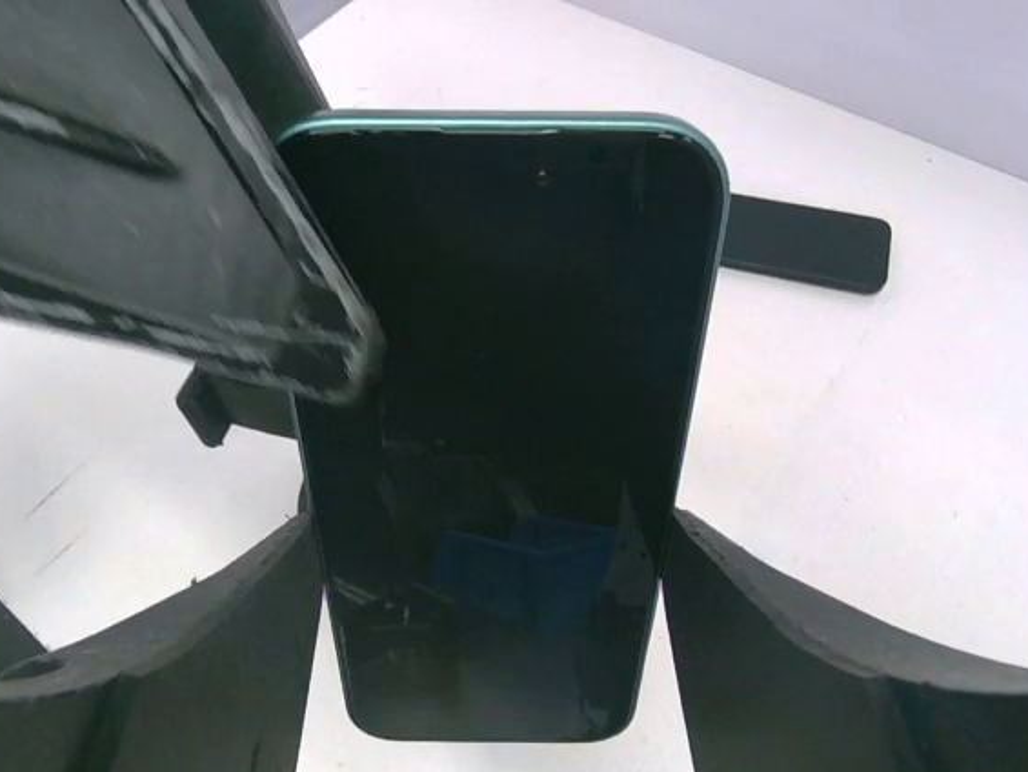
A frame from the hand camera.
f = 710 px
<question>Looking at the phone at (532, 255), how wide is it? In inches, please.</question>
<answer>2.7 in or so.</answer>
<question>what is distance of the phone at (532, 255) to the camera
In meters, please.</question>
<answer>It's roughly 0.109 m from the lens.</answer>
